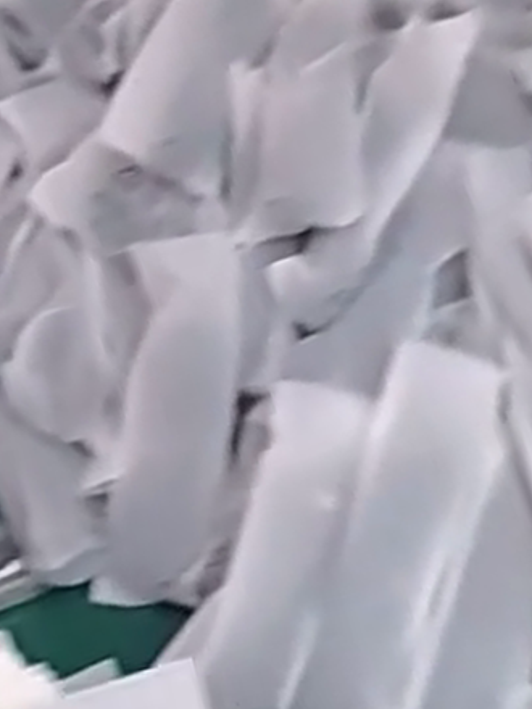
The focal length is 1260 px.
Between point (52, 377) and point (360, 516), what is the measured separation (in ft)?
0.467

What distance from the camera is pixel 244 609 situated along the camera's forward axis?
49.0cm

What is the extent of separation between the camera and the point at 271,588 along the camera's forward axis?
49.2 centimetres

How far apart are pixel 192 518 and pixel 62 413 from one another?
71mm

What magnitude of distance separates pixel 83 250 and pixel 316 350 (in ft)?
0.387

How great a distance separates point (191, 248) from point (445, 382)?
11.7 cm

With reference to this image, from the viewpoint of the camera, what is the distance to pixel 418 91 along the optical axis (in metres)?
0.538

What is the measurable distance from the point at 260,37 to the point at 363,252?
0.114 metres

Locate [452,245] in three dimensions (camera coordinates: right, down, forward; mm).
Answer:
(79, -47, 543)

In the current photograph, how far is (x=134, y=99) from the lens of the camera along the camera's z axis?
54.9 cm

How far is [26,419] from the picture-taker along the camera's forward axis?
0.532 m

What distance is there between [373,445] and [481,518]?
0.158 feet

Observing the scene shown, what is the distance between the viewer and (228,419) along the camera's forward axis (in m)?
0.520

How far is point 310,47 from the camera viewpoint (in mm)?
548

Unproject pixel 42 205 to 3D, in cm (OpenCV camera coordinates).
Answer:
(-10.3, -6.9, 57.3)

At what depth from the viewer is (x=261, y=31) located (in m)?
0.556

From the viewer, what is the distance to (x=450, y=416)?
19.74 inches

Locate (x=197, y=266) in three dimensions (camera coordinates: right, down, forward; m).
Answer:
(-0.029, -0.037, 0.525)
